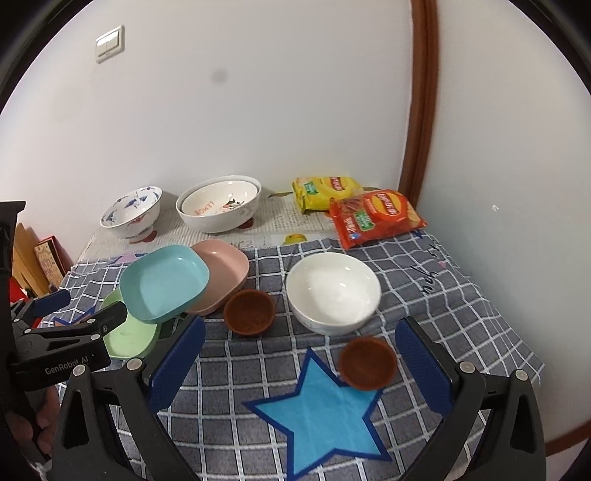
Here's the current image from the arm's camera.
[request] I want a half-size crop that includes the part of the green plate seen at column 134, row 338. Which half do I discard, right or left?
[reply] right
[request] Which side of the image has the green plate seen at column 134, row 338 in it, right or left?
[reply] left
